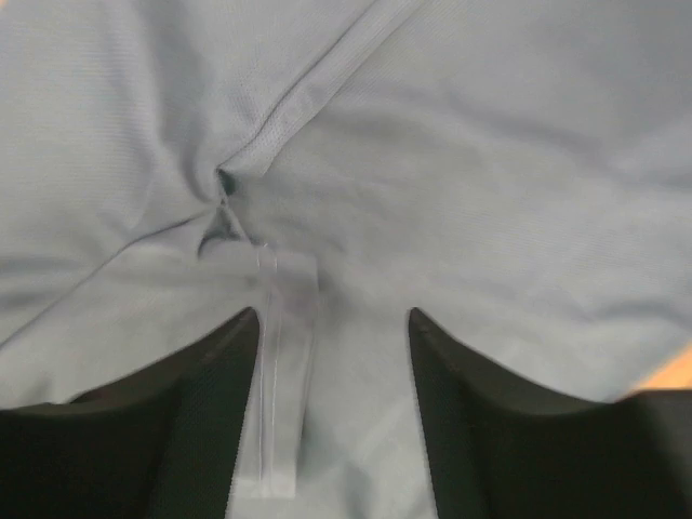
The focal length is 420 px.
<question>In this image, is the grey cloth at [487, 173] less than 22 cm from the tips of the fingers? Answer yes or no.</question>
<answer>yes</answer>
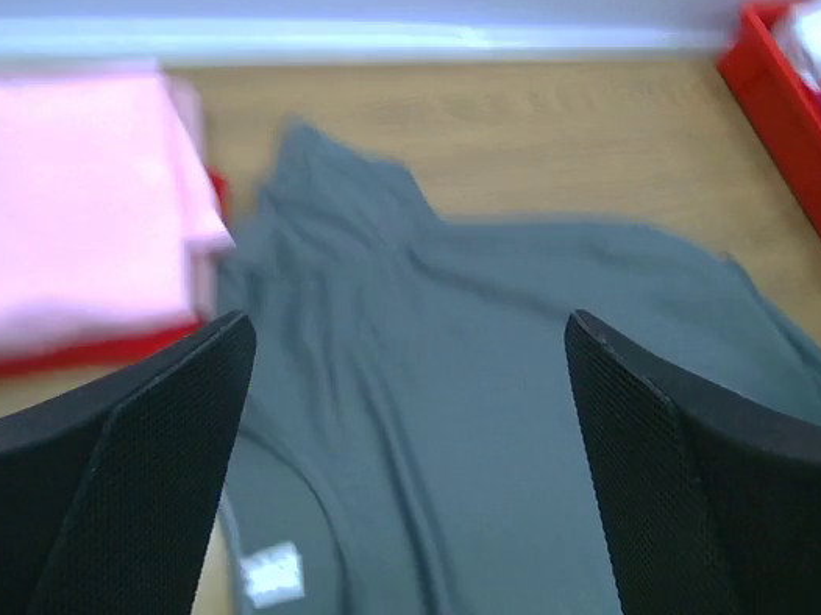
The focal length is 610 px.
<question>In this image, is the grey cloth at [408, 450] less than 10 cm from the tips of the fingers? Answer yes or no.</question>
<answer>no</answer>
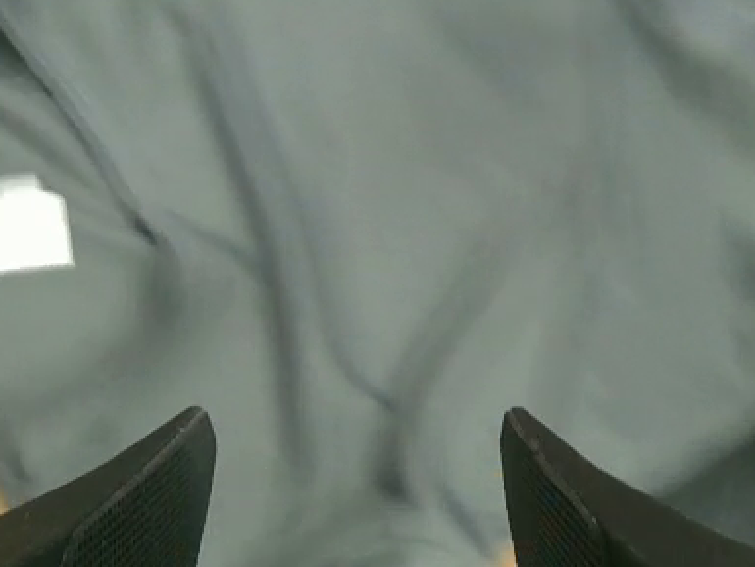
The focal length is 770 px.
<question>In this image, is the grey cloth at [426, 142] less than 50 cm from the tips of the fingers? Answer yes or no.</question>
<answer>yes</answer>
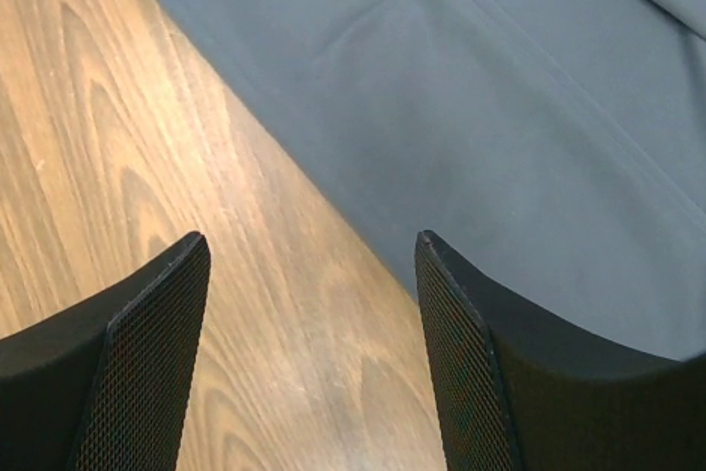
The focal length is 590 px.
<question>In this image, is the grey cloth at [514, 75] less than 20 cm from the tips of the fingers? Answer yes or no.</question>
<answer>yes</answer>
